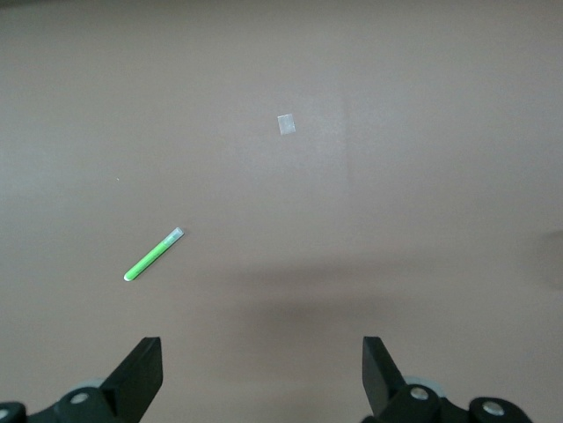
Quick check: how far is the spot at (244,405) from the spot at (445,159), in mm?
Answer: 534 millimetres
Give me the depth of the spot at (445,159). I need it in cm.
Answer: 52.6 centimetres
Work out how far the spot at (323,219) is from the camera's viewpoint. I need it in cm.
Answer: 55.3 centimetres
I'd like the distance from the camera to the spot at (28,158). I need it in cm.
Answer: 59.5 centimetres
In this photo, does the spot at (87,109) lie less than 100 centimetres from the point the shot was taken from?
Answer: Yes
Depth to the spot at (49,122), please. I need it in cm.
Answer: 58.5 centimetres
